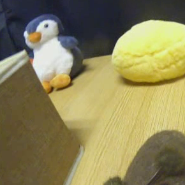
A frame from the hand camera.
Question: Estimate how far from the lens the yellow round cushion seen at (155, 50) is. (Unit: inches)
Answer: Approximately 14.0 inches.

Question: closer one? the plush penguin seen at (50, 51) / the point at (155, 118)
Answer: The point at (155, 118).

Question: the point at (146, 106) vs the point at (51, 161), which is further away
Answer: The point at (146, 106).

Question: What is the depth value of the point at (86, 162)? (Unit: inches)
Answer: Approximately 11.1 inches.

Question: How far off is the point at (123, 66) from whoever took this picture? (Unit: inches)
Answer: Approximately 15.5 inches.

